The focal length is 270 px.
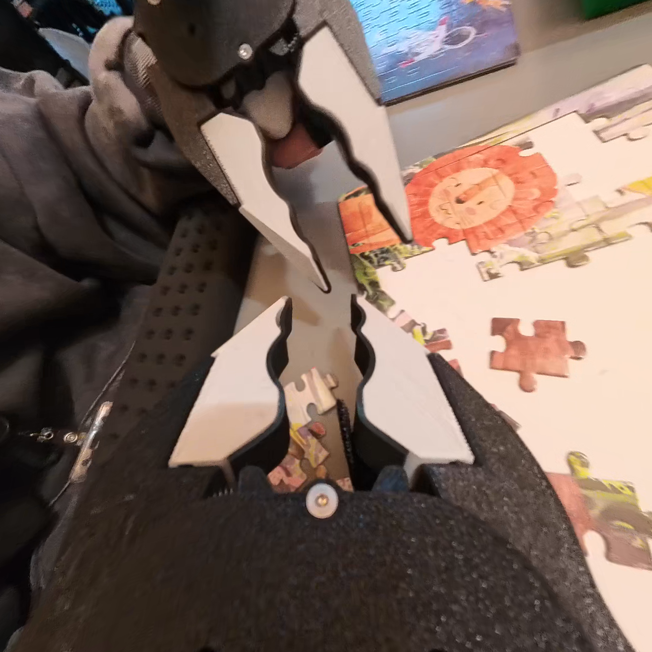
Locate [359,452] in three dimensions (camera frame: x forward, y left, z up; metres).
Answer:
(0.078, -0.010, -0.036)

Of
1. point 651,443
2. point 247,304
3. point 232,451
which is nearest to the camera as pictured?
point 232,451

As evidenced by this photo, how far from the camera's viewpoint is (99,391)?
1.006 feet

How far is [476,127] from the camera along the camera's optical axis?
0.699ft

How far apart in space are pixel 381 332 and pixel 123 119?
0.812ft

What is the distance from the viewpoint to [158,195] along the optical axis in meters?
0.260

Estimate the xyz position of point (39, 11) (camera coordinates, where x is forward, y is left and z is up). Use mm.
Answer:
(2450, 2569, 2821)

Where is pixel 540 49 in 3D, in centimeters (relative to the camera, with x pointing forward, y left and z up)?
(21.6, -16.9, 21.8)

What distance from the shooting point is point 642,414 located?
0.124m

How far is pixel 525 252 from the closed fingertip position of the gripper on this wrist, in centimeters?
12.7

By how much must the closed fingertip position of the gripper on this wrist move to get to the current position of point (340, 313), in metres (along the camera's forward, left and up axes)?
(0.048, -0.011, -0.006)

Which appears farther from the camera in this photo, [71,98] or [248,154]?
[71,98]

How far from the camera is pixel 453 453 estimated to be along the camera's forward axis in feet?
0.208

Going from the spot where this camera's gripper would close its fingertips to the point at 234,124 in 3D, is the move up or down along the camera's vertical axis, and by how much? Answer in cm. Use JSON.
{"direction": "up", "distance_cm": 8.3}

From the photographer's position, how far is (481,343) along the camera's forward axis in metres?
0.159

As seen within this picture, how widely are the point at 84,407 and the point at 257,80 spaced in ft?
1.153

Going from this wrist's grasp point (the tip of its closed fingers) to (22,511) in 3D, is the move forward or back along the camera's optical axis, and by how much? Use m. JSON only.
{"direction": "forward", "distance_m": 0.102}

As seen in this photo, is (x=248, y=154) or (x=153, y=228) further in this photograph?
(x=153, y=228)

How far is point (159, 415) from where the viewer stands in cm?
7.3

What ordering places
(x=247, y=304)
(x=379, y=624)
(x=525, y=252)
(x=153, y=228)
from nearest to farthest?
(x=379, y=624) < (x=525, y=252) < (x=247, y=304) < (x=153, y=228)

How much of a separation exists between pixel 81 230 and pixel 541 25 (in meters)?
0.434

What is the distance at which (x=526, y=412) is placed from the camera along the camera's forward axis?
0.140 m

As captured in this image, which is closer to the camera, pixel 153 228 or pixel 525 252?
pixel 525 252

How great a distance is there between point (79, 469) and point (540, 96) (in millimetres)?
482

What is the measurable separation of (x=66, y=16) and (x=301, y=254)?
4561 millimetres

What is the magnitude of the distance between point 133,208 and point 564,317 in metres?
0.367

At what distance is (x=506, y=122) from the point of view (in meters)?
0.205
